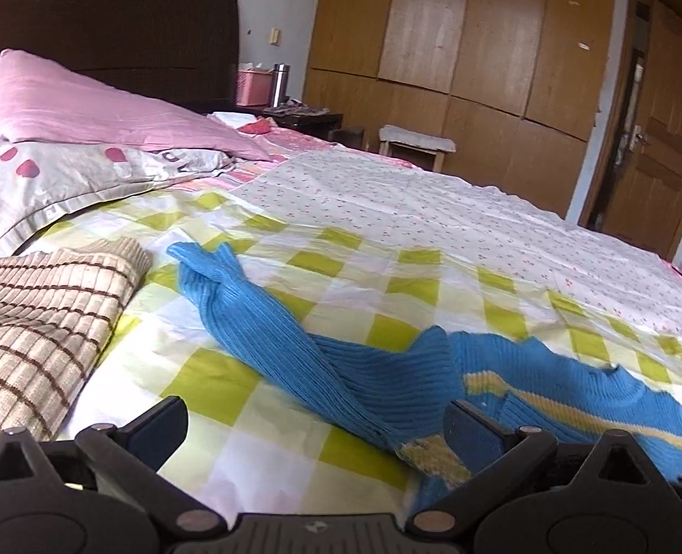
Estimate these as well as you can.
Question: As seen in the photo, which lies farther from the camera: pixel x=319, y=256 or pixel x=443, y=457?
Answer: Probably pixel x=319, y=256.

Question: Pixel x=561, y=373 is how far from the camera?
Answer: It's about 32.2 cm away.

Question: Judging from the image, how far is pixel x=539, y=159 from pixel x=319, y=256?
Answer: Around 200.1 cm.

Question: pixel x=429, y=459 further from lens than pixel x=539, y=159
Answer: no

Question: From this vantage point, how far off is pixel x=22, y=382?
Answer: 17.2 cm, roughly.

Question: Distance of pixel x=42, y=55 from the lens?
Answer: Somewhere near 57.2 cm.

